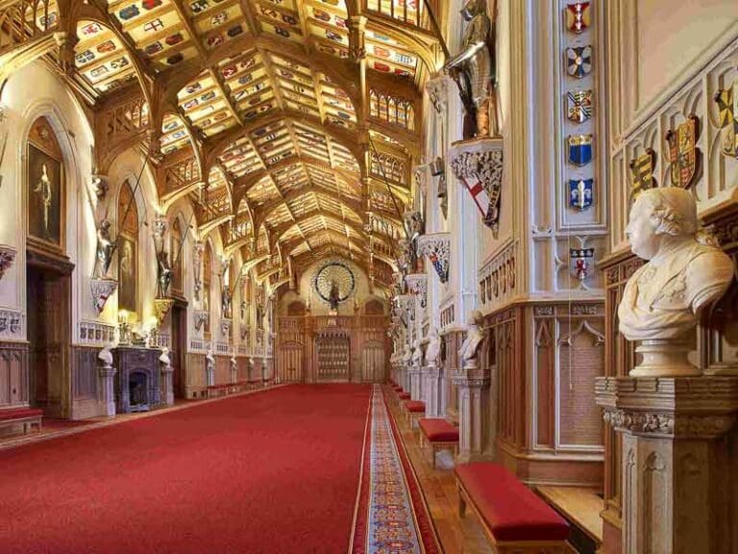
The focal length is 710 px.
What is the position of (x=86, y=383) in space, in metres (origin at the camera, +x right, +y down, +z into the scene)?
(-6.05, 2.28, 15.12)

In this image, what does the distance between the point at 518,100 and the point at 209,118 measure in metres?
16.0

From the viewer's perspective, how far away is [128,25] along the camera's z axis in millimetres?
14625

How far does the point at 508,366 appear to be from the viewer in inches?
255

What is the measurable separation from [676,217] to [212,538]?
11.9 ft

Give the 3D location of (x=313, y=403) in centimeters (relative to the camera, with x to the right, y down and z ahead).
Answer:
(-152, 348, 1944)

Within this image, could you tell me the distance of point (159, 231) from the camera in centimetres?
2017

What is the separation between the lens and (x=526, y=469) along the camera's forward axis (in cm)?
568

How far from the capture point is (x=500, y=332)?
6871mm

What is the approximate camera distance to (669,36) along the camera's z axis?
3691 millimetres

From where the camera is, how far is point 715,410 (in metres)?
2.29

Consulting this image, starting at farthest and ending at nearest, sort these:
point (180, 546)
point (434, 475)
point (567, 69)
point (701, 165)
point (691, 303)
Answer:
point (434, 475) > point (567, 69) > point (180, 546) > point (701, 165) > point (691, 303)

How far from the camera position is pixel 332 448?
30.5 ft

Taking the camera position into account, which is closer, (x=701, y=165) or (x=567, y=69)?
(x=701, y=165)

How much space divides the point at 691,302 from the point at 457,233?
811 centimetres

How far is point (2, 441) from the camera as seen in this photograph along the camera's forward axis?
1027 centimetres

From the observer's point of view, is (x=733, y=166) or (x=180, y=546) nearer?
(x=733, y=166)

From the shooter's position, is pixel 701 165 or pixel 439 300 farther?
pixel 439 300

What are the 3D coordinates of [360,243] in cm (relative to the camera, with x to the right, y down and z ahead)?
(-43, -175, 3731)

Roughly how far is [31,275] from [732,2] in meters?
14.4

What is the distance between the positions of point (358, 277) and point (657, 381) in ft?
131

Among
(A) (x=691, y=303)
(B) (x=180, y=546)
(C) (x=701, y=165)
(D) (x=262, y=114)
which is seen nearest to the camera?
(A) (x=691, y=303)

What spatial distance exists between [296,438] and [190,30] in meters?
9.55
